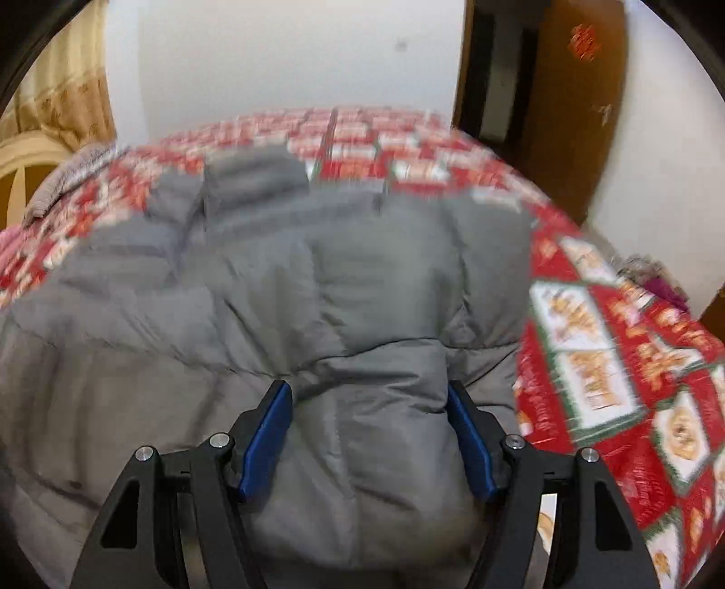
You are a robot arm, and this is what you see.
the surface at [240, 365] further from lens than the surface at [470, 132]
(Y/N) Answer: N
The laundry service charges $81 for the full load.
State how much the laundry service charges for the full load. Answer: The laundry service charges $81 for the full load.
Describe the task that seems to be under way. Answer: Someone or a robot seems to be handling or folding a piece of cloth on a bed.
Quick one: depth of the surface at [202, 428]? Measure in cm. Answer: 10.7
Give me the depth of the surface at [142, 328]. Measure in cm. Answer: 13.9
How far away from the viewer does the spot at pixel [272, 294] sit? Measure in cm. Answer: 14.5
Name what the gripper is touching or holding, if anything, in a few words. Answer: Dark grey fabric.
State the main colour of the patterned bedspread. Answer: The patterned bedspread is mainly red.
